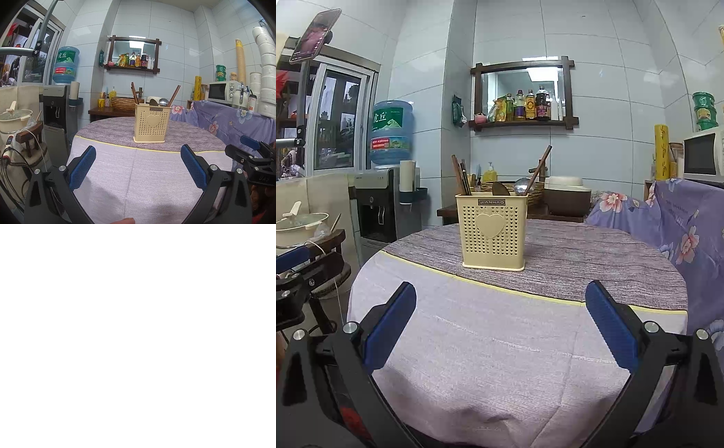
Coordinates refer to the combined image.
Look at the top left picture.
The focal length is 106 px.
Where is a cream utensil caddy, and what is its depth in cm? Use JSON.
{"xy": [149, 123], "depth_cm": 41.1}
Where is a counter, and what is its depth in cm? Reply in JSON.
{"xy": [155, 172], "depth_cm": 25.0}
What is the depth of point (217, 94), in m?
0.957
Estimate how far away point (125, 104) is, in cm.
105.9
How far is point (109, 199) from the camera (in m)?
0.151
